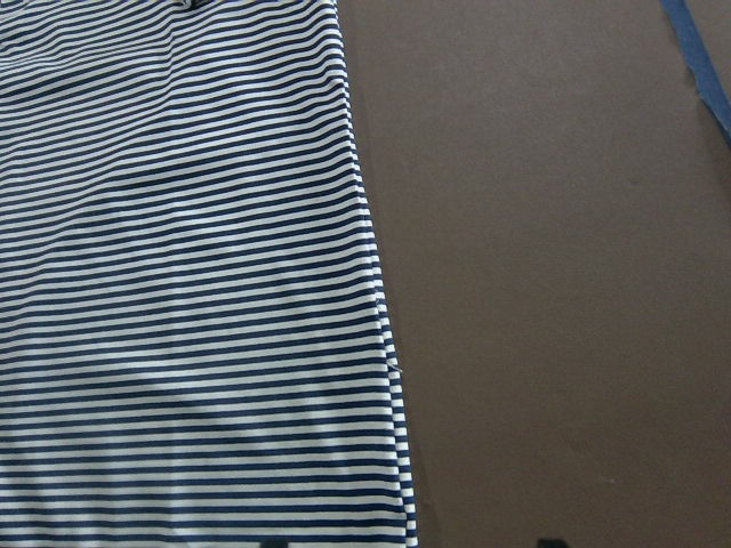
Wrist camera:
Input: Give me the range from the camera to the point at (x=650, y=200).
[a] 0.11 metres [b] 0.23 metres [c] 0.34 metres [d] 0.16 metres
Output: [b] 0.23 metres
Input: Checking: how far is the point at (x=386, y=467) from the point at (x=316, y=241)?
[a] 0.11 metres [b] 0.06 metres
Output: [a] 0.11 metres
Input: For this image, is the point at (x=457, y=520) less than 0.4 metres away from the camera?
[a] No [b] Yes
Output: [b] Yes
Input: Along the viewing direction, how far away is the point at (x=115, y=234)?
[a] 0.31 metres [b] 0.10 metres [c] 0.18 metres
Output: [a] 0.31 metres
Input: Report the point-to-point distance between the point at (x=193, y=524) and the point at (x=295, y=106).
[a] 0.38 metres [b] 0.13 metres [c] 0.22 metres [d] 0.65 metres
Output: [c] 0.22 metres
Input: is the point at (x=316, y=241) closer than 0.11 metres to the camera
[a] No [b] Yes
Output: [a] No
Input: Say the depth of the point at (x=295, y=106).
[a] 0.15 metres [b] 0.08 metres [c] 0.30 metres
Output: [c] 0.30 metres
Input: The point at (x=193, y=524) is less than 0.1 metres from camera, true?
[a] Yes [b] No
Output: [b] No
